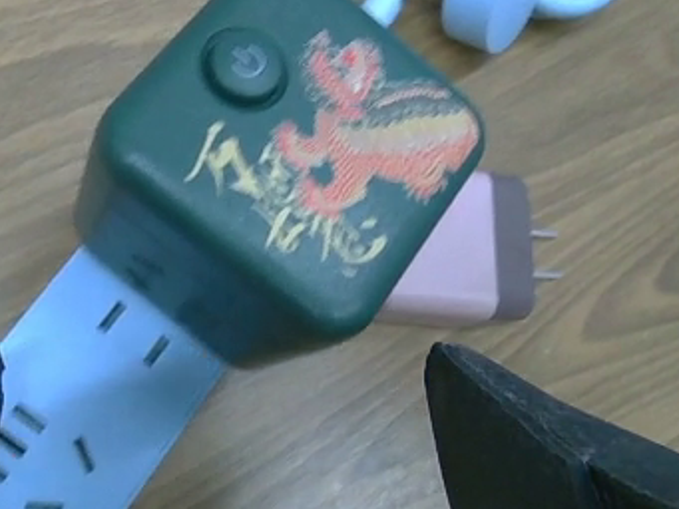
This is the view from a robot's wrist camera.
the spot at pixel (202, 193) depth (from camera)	5 inches.
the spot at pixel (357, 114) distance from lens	5 inches.
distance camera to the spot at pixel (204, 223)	5 inches.
